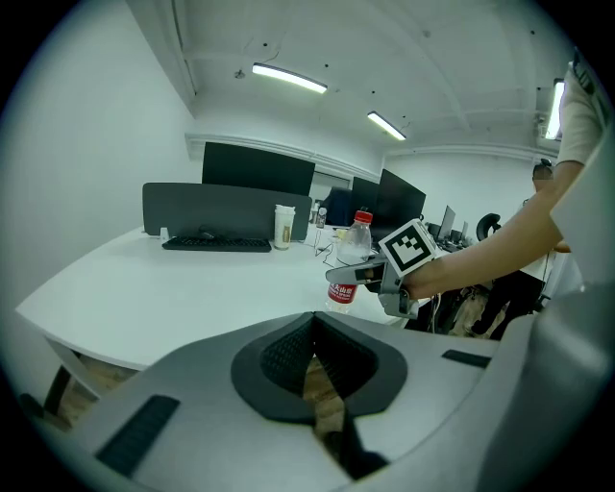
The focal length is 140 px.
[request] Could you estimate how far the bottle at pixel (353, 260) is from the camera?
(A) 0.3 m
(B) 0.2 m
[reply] (A)
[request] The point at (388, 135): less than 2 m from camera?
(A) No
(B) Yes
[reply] (A)
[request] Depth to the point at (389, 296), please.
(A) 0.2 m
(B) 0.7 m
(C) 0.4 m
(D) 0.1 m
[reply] (A)
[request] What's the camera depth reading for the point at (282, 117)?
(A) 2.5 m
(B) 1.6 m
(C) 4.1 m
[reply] (A)
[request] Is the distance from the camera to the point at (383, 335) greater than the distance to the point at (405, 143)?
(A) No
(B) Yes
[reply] (A)
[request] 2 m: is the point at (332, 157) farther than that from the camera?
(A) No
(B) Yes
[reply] (B)
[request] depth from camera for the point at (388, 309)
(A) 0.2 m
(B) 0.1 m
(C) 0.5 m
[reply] (A)
